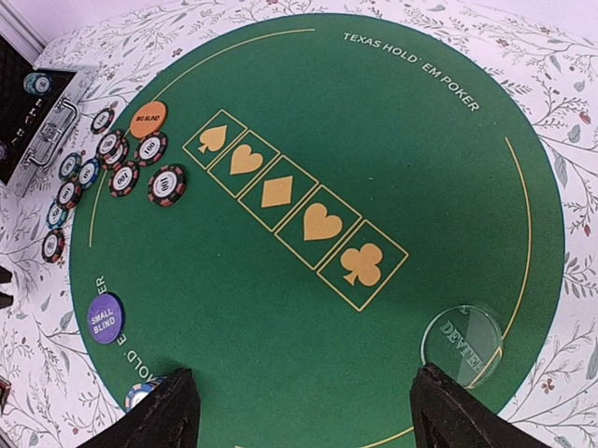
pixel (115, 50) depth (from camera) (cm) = 40.1
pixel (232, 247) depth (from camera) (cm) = 24.9
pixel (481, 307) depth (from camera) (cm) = 20.0
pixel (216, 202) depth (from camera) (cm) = 26.6
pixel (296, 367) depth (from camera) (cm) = 21.1
